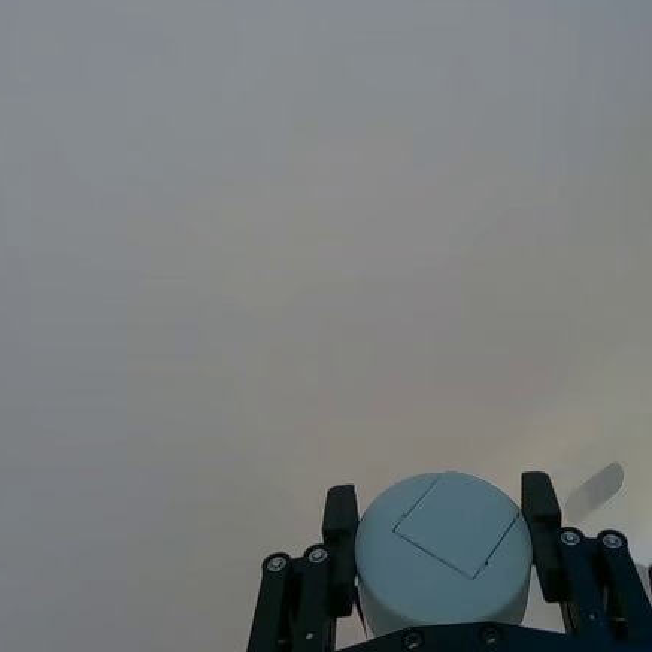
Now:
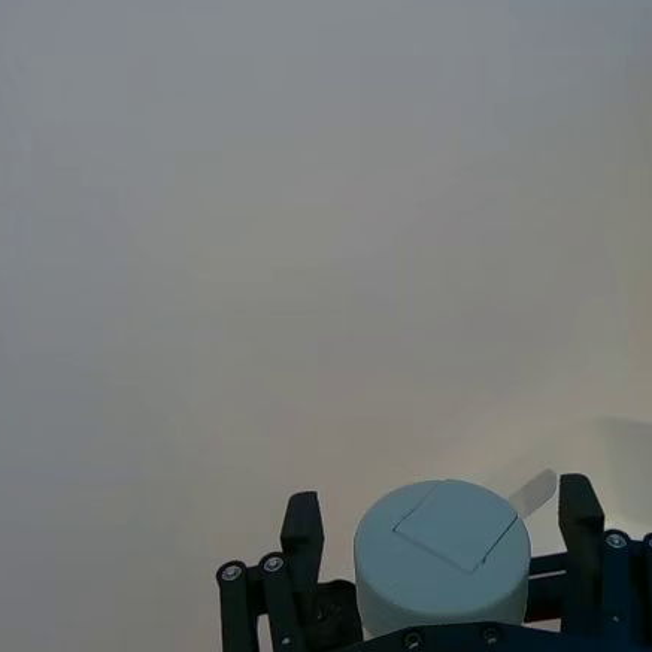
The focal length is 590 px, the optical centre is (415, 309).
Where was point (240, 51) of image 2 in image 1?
[304, 49]
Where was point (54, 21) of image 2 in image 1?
[131, 29]
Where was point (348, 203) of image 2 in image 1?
[410, 197]
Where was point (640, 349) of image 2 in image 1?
out of view
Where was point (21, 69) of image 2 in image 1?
[102, 77]
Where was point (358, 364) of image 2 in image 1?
[423, 357]
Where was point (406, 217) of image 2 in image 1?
[467, 208]
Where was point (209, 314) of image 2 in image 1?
[280, 309]
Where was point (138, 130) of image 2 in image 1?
[209, 131]
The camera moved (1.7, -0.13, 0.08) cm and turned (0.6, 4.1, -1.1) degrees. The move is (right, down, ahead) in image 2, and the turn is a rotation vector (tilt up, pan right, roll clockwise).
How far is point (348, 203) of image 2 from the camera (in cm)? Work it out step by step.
Match in image 1: (410, 197)
Lens distortion: small
Corrected for the turn = (410, 197) rotated by (-0.6, -4.1, 1.1) degrees = (370, 203)
Parallax in x = 370 - 348 = 22 px
Pixels from centre = 370 - 415 = -45 px
Depth = (focal length * move right - pixels from centre * move ahead) / parallax = (590 * 1.7 - (-45) * 0.08) / 22 = (1003 - (-3.6)) / 22 = 1006.6 / 22 = 45.8 cm
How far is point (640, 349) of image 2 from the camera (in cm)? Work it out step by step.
Match in image 1: out of view, so can't triangulate
Depth ≈ 71.3 cm
